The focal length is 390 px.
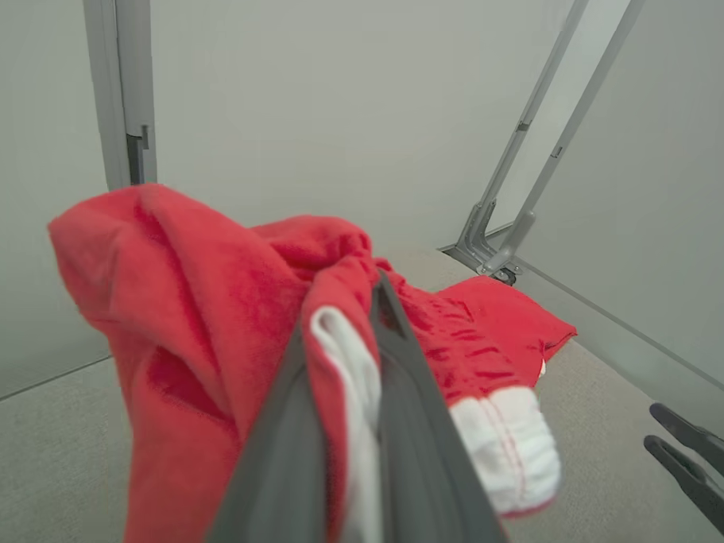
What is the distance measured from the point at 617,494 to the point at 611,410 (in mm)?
114

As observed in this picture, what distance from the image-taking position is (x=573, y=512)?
370mm

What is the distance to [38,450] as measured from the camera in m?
0.32

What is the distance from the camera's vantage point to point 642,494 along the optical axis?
402 mm

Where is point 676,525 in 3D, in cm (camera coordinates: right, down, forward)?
(31.5, 25.5, 38.3)

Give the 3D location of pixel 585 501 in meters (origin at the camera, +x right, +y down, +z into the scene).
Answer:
(0.218, 0.224, 0.381)

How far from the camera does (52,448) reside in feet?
1.05

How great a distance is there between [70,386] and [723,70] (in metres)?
1.03

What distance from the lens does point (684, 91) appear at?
2.172 feet

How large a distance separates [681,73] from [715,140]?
5.28 inches

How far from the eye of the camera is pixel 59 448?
322 millimetres

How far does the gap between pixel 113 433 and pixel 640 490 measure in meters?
0.52

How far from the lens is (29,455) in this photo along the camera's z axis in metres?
0.31

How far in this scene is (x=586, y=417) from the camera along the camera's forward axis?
0.46 meters

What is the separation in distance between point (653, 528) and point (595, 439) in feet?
0.30

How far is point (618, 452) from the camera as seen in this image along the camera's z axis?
0.44 m

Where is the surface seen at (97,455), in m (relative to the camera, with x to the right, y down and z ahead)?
(-0.219, 0.152, 0.323)
